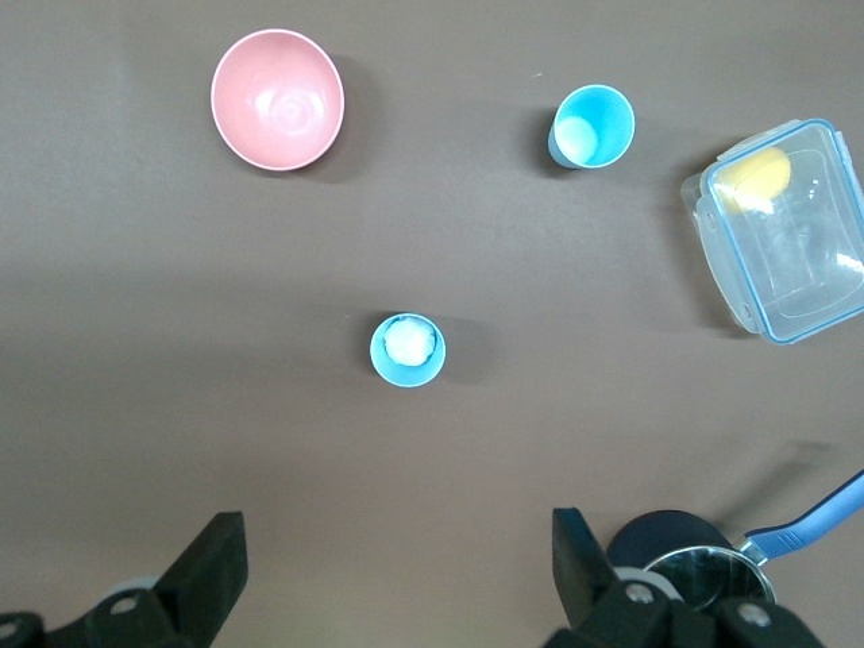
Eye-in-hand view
Input: how wide would u say the pink bowl at (277, 95) is
Output: ~5.2 inches
